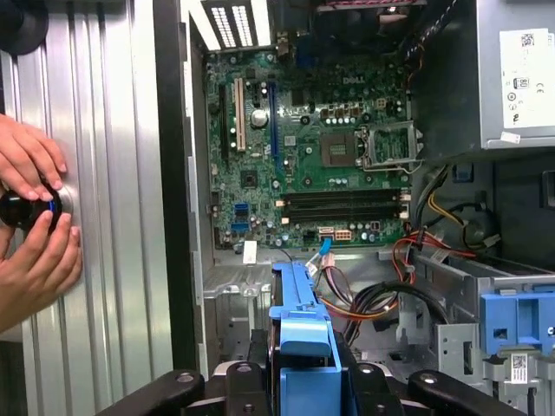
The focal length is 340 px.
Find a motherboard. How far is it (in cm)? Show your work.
Position in the image: (313, 146)
Endpoints: (209, 151), (416, 145)
Span in pixels = √((416 - 209)² + (151 - 145)²) = 207 px
Actual span ≈ 24.6 cm
Distance from the camera = focal length · actual span / span in pixels = 340 · 24.6 / 207 = 40.4 cm
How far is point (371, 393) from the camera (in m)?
0.095
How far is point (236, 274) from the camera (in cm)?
36.7
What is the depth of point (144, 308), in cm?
45.5
